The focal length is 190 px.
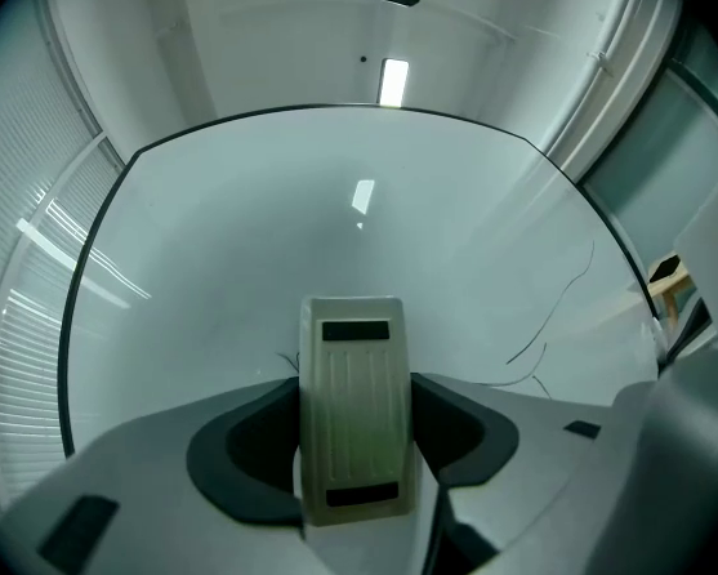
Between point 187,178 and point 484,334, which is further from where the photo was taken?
point 187,178

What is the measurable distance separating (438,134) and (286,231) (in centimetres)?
39.5

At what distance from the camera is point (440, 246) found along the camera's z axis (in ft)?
0.546

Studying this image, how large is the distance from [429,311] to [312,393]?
0.097 m

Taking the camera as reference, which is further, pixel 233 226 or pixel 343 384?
pixel 233 226

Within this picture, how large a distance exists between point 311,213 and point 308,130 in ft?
0.687

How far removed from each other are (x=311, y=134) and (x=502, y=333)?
1.144ft

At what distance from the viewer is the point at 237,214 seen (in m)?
0.154

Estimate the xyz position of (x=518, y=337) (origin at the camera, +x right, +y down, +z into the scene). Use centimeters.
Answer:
(13.4, 4.1, 13.5)

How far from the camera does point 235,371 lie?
0.098m

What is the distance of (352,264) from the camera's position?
14.4 centimetres

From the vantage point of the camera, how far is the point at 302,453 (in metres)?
0.065

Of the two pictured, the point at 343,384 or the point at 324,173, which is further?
the point at 324,173

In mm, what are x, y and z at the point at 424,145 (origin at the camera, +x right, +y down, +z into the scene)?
(114, -243, 281)

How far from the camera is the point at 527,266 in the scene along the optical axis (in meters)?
0.177

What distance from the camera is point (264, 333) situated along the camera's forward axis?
0.112 metres

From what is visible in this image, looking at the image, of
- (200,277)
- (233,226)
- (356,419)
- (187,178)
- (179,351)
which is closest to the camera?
(356,419)

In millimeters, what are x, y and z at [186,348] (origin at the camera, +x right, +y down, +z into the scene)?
(-112, 40, 98)

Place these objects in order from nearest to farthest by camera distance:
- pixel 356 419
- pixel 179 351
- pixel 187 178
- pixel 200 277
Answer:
pixel 356 419 → pixel 179 351 → pixel 200 277 → pixel 187 178

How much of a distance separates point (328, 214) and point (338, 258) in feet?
0.163

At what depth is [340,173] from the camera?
0.658 ft

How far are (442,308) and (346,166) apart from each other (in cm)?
19.0

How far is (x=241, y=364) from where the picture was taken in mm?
101
